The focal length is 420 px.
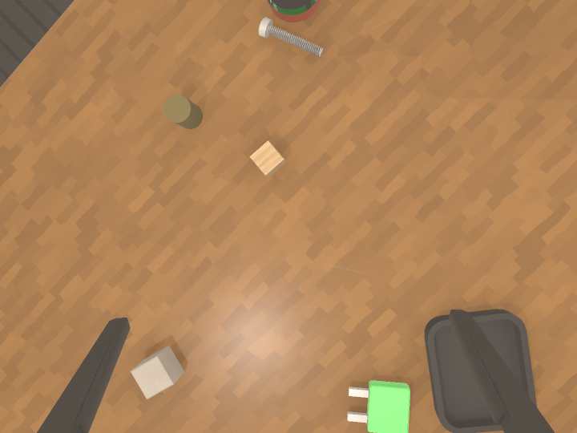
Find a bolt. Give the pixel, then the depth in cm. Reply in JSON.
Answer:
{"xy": [287, 37], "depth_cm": 35.1}

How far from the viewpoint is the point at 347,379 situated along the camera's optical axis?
37.0cm

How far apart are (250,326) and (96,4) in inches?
12.65

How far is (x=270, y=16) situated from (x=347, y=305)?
10.21 inches

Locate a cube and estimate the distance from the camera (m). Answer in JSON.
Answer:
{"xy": [268, 159], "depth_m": 0.347}

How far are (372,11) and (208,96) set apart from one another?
6.17 inches

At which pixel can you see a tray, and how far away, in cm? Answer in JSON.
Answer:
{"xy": [457, 377], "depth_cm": 35.6}

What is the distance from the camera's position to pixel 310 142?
36.4cm

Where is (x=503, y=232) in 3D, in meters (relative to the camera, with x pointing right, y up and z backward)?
(0.179, -0.013, -0.350)

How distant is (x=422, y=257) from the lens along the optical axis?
35.8cm

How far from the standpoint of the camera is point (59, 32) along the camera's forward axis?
0.383 metres

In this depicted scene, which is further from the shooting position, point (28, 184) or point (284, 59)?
point (28, 184)

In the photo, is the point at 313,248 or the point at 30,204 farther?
the point at 30,204

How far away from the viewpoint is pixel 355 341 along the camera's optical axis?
0.367m

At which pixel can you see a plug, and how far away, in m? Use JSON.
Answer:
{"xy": [383, 406], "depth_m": 0.352}

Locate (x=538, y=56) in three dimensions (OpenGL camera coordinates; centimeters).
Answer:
(20.3, 13.0, -34.1)

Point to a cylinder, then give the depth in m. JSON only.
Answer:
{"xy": [183, 111], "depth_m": 0.342}

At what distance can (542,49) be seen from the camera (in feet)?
1.117

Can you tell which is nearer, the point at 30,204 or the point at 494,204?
the point at 494,204

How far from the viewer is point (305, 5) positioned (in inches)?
13.16

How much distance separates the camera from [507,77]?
0.344 metres

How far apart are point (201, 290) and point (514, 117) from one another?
0.305 metres
